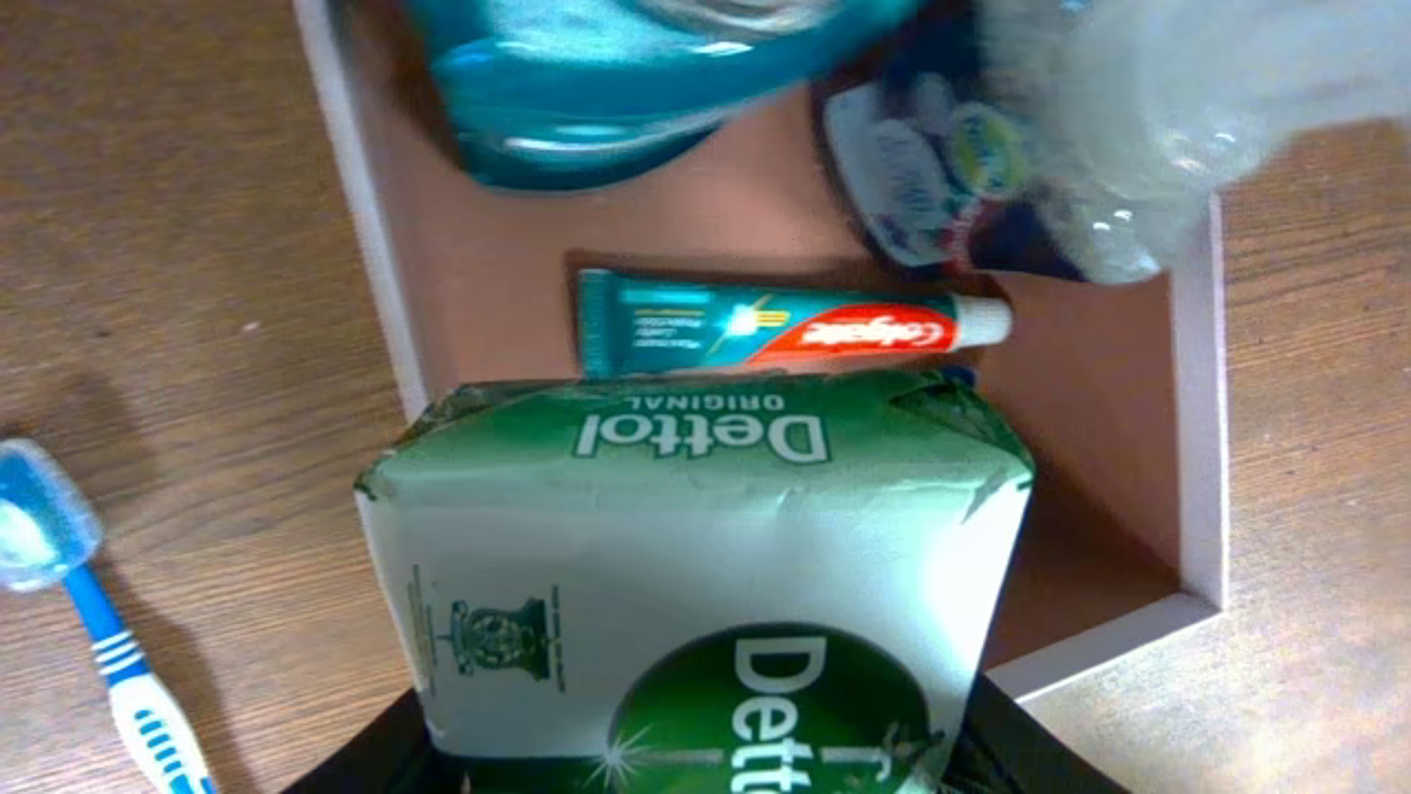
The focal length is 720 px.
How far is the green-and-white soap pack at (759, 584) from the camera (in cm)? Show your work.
True size ≈ 5.2 cm
Opposite edges: (386, 592), (1001, 579)
Size in the image = √((1001 - 386)² + (592 - 579)²) = 615 px
Depth = focal length · true size / size in the image = 720 · 5.2 / 615 = 6.1 cm
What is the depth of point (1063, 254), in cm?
16.5
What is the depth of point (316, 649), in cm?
22.3
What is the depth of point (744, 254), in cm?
24.0
